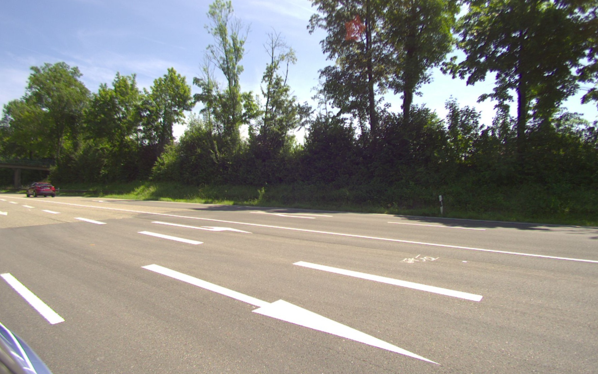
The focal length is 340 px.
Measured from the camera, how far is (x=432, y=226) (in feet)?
35.6

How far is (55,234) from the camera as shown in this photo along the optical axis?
9617mm

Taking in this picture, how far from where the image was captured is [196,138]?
34.1 meters

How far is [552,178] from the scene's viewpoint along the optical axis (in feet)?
52.7

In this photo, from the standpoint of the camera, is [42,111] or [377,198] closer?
[377,198]

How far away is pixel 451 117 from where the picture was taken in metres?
20.0

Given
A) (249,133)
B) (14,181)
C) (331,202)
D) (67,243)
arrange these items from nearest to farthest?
(67,243)
(331,202)
(249,133)
(14,181)

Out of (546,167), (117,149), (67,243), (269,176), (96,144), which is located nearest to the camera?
(67,243)

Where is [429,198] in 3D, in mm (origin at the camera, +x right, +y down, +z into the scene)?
(6935, 576, 18257)

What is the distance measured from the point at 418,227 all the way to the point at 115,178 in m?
45.4

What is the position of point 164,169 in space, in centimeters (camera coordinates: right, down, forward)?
(-1498, -192, 3684)

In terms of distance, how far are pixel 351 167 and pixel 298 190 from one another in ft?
13.4

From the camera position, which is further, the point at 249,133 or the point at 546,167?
the point at 249,133

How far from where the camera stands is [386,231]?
985 centimetres

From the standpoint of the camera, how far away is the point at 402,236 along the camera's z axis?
8817 millimetres

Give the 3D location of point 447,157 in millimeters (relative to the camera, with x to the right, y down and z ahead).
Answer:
(8054, -1593, 18591)

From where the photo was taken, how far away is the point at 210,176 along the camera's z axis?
102 feet

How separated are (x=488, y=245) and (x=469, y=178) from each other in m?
12.5

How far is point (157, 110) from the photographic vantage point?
129 feet

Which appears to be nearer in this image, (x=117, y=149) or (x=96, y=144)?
(x=117, y=149)

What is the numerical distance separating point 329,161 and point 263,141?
20.5ft

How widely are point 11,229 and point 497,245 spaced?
548 inches

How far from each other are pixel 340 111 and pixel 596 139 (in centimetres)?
1282
